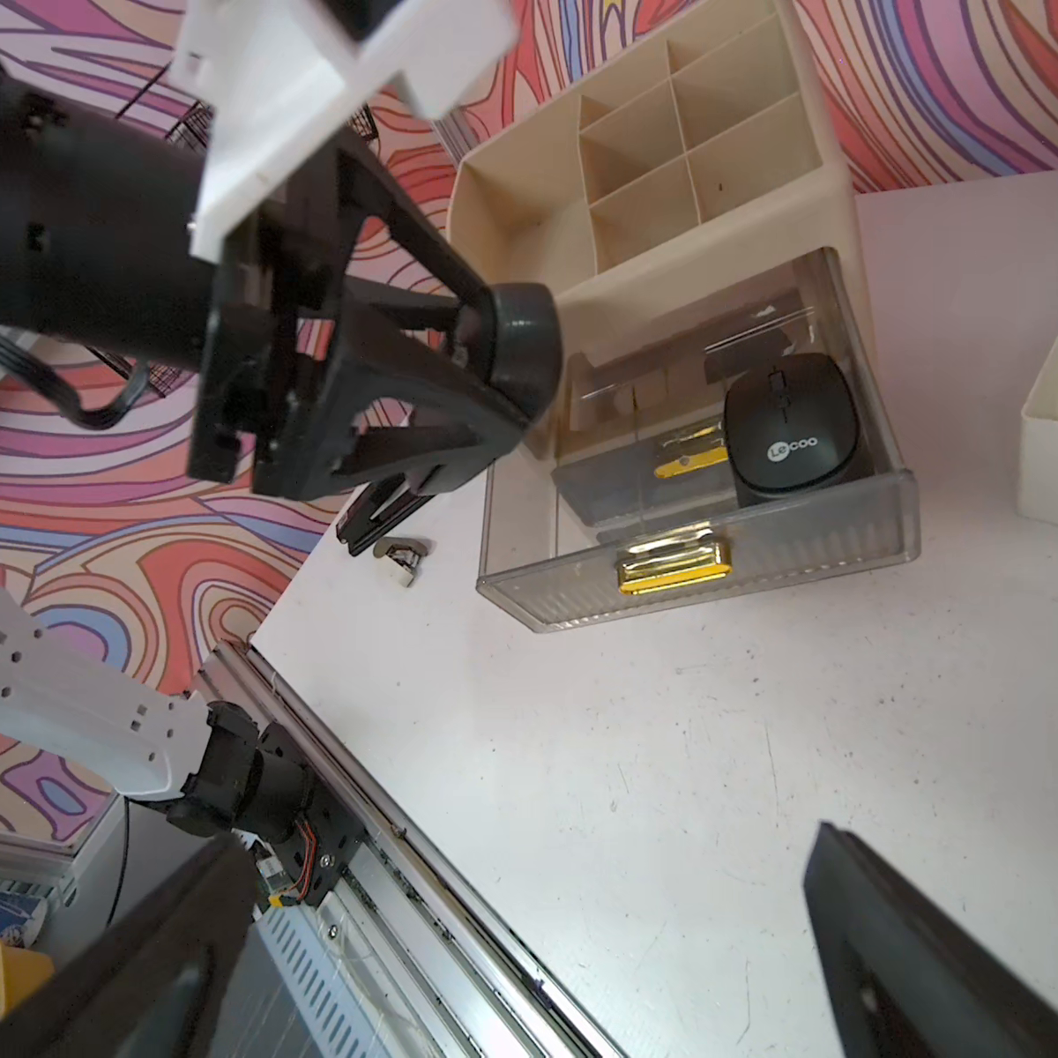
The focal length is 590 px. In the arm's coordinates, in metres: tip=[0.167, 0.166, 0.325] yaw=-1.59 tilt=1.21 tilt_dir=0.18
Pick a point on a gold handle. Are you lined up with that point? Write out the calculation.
Gold handle: pixel (674, 558)
Where the gripper would land, going straight down: (830, 1002)
Gap right in the image ~ 0.001 m
Gap up in the image ~ 0.140 m
Image right, in the arm's axes = (cos(yaw), sin(yaw)) = (cos(-1.59), sin(-1.59)) = (-0.019, -1.000)
Image up, in the arm's axes = (-sin(yaw), cos(yaw)) = (1.000, -0.019)
Move = gap right * image right + gap up * image up = 0.001 * (-0.019, -1.000) + 0.140 * (1.000, -0.019) = (0.140, -0.004) m
Target = tip + move = (0.167, 0.166) + (0.140, -0.004) = (0.307, 0.162) m
Length of the move = sqrt(0.140**2 + (-0.004)**2) = 0.140 m
Lined up (within 0.02 m)? 0.140 >= 0.02, so no
